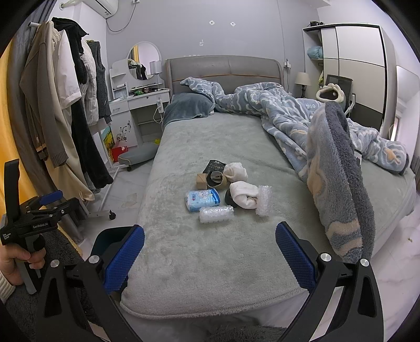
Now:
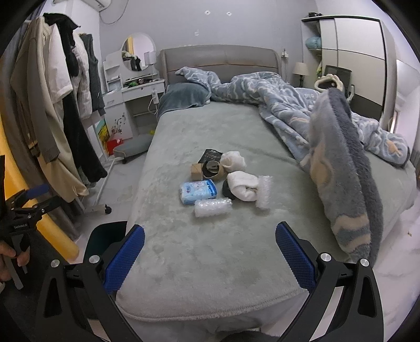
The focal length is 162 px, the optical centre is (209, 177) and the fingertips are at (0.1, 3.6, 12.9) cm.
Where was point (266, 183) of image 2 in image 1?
[265, 192]
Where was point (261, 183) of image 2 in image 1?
[260, 192]
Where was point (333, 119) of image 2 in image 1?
[327, 132]
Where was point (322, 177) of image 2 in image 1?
[317, 186]
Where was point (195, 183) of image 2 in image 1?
[200, 192]
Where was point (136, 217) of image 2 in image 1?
[144, 222]
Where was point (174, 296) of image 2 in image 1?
[179, 294]
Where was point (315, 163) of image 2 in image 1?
[311, 174]
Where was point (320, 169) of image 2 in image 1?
[315, 179]
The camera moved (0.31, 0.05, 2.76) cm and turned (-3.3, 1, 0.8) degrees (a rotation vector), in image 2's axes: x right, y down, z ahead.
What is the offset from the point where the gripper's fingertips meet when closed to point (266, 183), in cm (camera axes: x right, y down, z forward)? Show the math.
In image 1: (265, 192)
Lens distortion: small
Corrected for the turn = (265, 192) rotated by (3.3, -1, -0.8) degrees = (262, 182)
Parallax in x = 262 - 266 = -4 px, too small to triangulate
Estimated depth ≈ 28.0 cm
Right of the camera ≈ 10.2 cm
Down from the camera ≈ 1.0 cm
Offset = (right, down, depth) - fingertips = (10.2, 1.0, 28.0) - (0.1, 3.6, 12.9) = (10.1, -2.6, 15.1) cm
Would closing now pinch that exact spot? no
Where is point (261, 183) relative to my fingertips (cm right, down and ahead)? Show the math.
In image 1: (260, 192)
Lens distortion: small
Corrected for the turn = (260, 192) rotated by (3.3, -1, -0.8) degrees = (257, 182)
Parallax in x = 257 - 261 = -4 px, too small to triangulate
Estimated depth ≈ 28.5 cm
Right of the camera ≈ 9.4 cm
Down from the camera ≈ 1.1 cm
Offset = (right, down, depth) - fingertips = (9.4, 1.1, 28.5) - (0.1, 3.6, 12.9) = (9.3, -2.5, 15.6) cm
Would closing now pinch that exact spot? no
